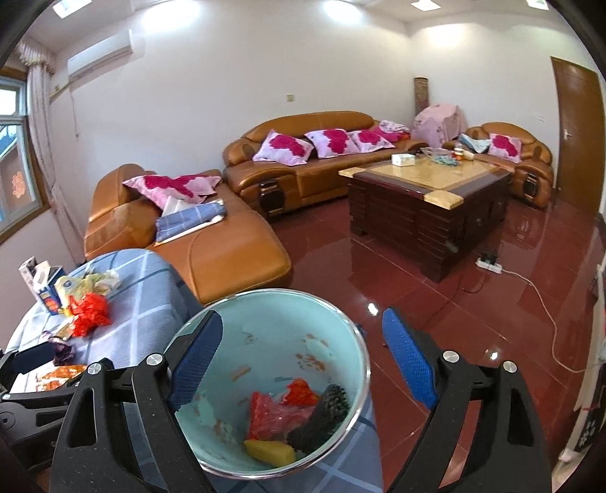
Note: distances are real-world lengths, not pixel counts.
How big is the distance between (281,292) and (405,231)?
1.043 m

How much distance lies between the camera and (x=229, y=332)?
0.294 metres

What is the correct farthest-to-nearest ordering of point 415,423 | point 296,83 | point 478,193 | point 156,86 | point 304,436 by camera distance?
point 296,83 > point 156,86 > point 478,193 > point 415,423 > point 304,436

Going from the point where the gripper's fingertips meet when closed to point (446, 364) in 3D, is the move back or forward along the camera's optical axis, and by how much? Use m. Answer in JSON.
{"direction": "back", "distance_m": 0.065}

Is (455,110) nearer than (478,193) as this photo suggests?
No

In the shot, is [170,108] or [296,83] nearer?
[170,108]

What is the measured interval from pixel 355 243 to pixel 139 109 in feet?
8.233

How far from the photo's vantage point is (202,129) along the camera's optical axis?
2.146m

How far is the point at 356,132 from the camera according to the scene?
2.380m

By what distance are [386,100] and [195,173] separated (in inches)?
119.84

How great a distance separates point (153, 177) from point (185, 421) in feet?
4.991

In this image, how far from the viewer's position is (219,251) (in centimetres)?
86.8

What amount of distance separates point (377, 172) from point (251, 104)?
1.845 meters

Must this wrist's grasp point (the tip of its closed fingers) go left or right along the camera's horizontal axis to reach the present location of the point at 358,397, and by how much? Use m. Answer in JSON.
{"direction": "right", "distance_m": 0.045}

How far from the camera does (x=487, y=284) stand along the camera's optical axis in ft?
3.016

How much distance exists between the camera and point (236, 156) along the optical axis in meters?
2.139

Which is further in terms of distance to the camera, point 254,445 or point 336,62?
point 336,62

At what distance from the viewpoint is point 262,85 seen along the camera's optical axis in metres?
2.221

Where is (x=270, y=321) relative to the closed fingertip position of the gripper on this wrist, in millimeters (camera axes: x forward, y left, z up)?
(178, 41, -62)

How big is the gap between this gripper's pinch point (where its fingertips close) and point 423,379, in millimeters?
77

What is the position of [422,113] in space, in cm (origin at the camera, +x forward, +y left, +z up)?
(288.5, -193.6, 213.4)

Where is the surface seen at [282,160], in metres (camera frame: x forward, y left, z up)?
(1.985, 0.151, 0.791)

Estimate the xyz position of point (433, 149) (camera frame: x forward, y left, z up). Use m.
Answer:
(1.563, -1.087, 0.810)

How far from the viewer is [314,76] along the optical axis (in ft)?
7.926

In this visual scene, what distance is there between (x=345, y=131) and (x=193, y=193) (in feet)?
6.127

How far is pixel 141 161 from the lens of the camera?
77.12 inches

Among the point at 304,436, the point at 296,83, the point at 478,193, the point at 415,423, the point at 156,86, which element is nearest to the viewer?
the point at 304,436
